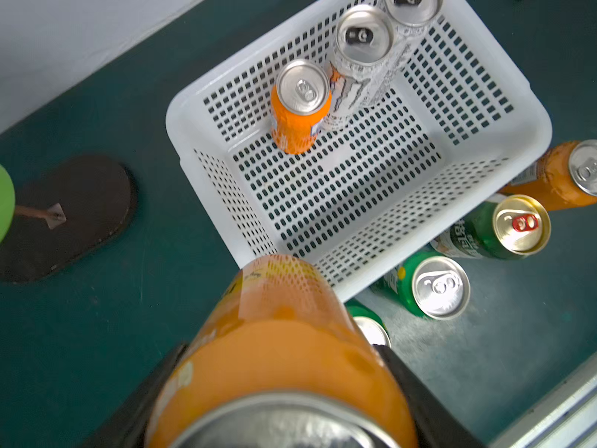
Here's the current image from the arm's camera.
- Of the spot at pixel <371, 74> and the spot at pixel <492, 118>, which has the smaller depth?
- The spot at pixel <371, 74>.
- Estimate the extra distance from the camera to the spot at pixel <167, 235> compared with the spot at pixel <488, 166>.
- 5.2 cm.
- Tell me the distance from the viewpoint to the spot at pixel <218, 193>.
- 25.8 cm.
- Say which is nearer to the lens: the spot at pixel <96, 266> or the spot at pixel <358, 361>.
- The spot at pixel <358, 361>.
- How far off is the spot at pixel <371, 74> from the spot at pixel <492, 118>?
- 17.0 cm.
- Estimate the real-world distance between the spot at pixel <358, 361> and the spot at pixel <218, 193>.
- 22.7 cm.
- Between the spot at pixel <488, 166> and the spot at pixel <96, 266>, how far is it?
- 51.2 cm.
